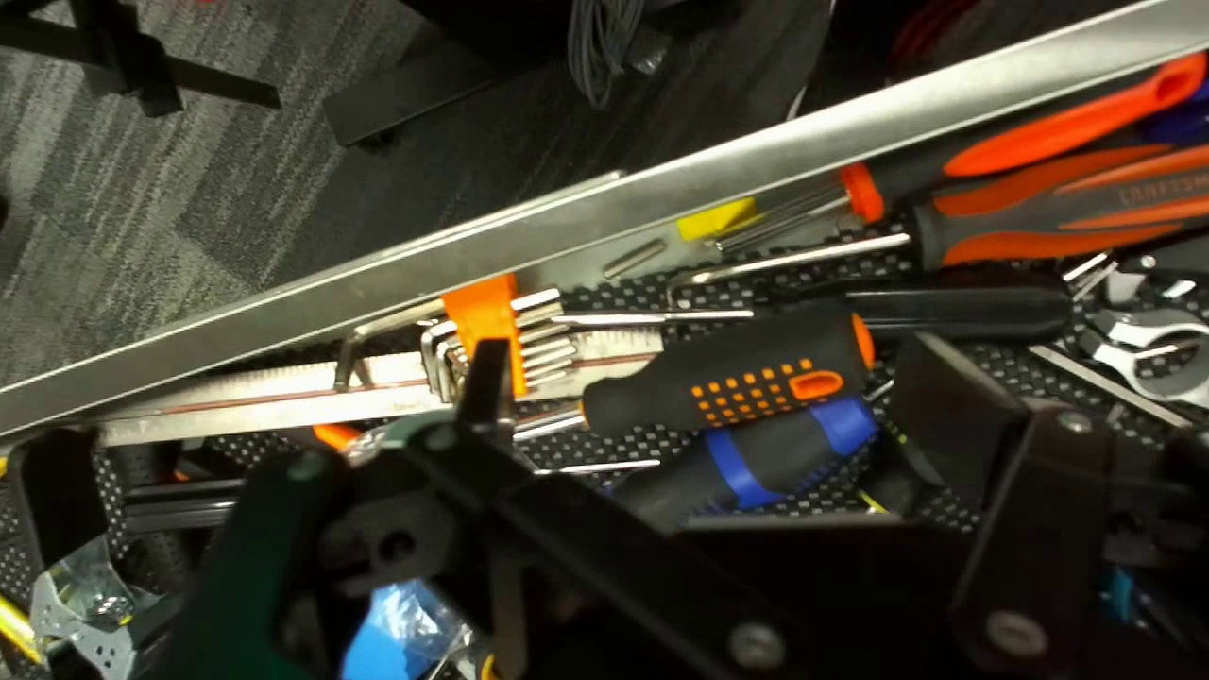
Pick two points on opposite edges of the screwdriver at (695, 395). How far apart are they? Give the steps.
Real size: about 3.2 cm
Edge pixels: (682, 342), (704, 428)
Apparent size = sqrt((704 - 682)^2 + (428 - 342)^2) = 89 px
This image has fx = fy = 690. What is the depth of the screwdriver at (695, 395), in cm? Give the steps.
Depth = focal length * real size / apparent size = 690 * 3.2 / 89 = 24.8 cm
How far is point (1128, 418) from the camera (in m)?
0.26
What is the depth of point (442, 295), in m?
0.26
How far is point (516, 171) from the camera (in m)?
0.96
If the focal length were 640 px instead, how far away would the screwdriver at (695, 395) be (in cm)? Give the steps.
Depth = focal length * real size / apparent size = 640 * 3.2 / 89 = 23.0 cm
